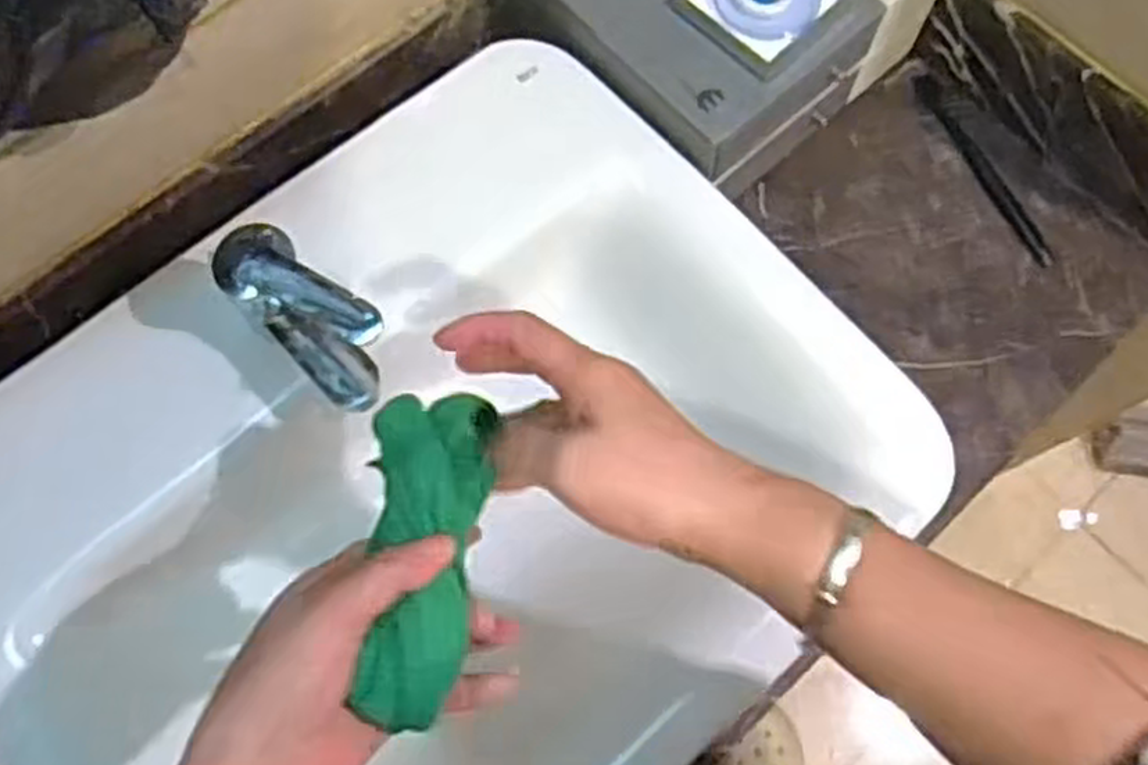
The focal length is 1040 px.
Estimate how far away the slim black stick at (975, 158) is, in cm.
83.0
